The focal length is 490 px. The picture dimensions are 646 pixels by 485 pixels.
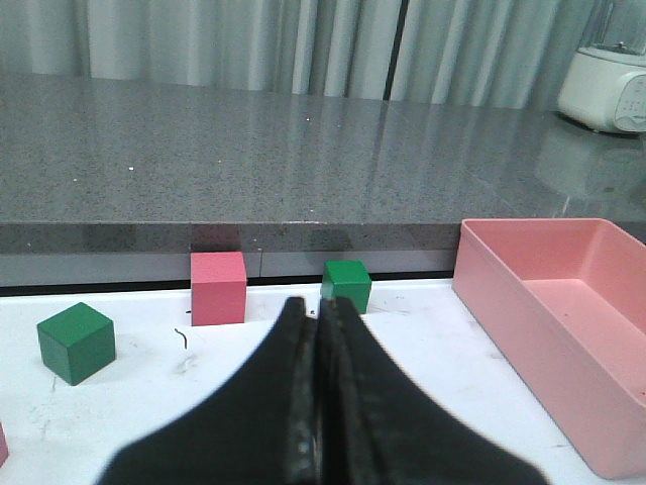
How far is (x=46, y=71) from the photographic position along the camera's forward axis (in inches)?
40.89

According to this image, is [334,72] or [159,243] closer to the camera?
[159,243]

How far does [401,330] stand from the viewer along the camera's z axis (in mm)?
597

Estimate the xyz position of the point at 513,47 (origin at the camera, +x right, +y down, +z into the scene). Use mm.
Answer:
(493, -447, 1298)

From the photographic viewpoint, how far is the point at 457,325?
61.8cm

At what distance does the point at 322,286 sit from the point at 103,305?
0.852ft

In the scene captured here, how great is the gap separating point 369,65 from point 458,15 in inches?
9.27

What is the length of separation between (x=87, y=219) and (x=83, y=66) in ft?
2.221

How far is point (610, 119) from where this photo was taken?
1163 millimetres

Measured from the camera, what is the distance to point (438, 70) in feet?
4.094

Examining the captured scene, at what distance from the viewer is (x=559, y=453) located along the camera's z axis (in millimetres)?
467

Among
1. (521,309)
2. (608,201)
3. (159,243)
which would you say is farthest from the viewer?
(608,201)

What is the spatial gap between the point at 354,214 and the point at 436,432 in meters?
0.581

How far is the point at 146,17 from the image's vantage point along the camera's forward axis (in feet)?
3.462

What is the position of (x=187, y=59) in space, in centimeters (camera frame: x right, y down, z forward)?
(-29.9, -35.2, 108.9)

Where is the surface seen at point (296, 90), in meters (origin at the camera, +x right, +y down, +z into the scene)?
(-0.066, -0.309, 1.182)

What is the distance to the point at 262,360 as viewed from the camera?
0.088m

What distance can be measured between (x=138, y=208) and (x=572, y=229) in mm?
582

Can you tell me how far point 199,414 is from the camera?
0.068 meters

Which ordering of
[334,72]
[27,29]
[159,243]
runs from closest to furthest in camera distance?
[159,243], [27,29], [334,72]

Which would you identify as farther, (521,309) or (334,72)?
(334,72)

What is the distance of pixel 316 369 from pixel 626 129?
1311 mm

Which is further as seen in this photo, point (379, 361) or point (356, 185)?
point (356, 185)
